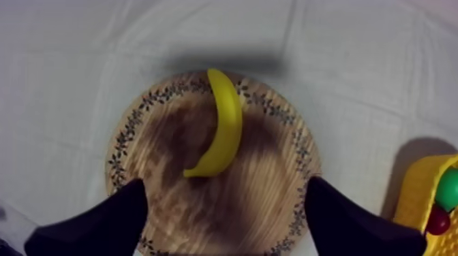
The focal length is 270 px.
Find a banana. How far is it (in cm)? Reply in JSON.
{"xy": [215, 160], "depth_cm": 32.7}
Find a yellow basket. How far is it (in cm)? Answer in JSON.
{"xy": [425, 171], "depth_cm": 28.1}
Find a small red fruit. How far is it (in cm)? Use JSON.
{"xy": [437, 226], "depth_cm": 31.6}
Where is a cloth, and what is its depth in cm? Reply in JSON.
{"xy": [355, 57], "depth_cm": 35.4}
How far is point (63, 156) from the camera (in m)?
0.369
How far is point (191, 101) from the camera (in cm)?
35.5
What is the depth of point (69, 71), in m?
0.370
